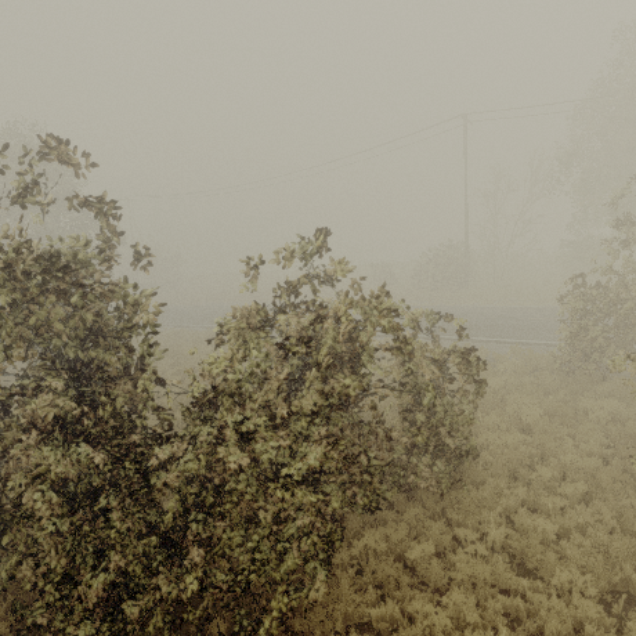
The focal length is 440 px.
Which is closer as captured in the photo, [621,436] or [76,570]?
[76,570]

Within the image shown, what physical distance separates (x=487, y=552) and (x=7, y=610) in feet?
28.1

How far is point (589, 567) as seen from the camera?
23.3ft

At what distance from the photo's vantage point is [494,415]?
40.1 ft

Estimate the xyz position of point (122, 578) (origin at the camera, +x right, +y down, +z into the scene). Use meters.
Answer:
(-2.72, 3.63, 5.84)

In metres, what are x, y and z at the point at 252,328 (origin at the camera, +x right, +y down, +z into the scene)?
(-1.12, 0.20, 7.39)

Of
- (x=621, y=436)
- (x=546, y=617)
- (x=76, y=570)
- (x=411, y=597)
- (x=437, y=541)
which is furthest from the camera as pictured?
(x=621, y=436)

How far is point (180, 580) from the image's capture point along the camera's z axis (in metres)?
5.84

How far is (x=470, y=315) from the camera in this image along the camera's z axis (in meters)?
24.7

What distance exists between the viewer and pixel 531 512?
30.2ft

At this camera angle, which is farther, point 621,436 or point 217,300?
point 217,300

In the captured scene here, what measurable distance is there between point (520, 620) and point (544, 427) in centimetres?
602

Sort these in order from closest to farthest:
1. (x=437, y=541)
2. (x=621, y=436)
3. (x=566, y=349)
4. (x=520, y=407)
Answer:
(x=437, y=541) → (x=621, y=436) → (x=520, y=407) → (x=566, y=349)

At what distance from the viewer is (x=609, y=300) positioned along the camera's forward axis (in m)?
13.6

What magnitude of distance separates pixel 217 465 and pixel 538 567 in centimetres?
563

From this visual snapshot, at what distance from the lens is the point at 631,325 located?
14274mm

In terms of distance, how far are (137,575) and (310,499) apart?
315 centimetres

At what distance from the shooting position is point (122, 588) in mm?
5976

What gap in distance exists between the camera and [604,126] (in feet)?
96.6

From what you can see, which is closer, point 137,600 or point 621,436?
point 137,600

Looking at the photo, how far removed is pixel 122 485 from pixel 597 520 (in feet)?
28.3
